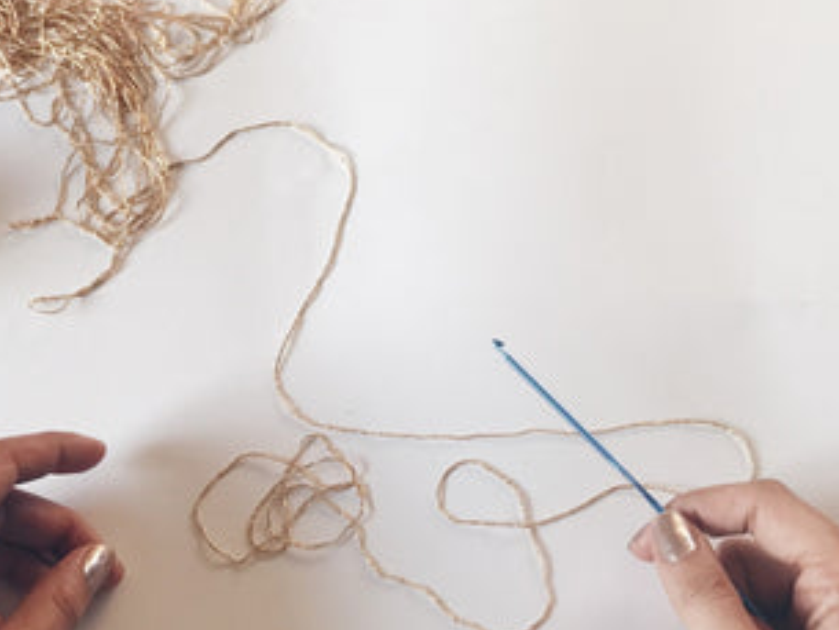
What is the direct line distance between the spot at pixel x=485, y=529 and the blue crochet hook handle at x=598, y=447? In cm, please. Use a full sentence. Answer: The distance of the spot at pixel x=485, y=529 from the blue crochet hook handle at x=598, y=447 is about 4.8 centimeters.
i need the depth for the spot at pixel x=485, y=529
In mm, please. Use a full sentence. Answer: Measured from the camera, the spot at pixel x=485, y=529 is 509 millimeters away.
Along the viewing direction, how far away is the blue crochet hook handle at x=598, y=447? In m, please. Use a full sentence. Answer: The depth of the blue crochet hook handle at x=598, y=447 is 0.513 meters.
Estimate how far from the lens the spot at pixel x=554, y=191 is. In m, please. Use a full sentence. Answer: The spot at pixel x=554, y=191 lies at roughly 0.544 meters from the camera.
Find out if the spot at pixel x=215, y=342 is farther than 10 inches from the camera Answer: yes
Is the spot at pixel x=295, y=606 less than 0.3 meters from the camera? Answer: no
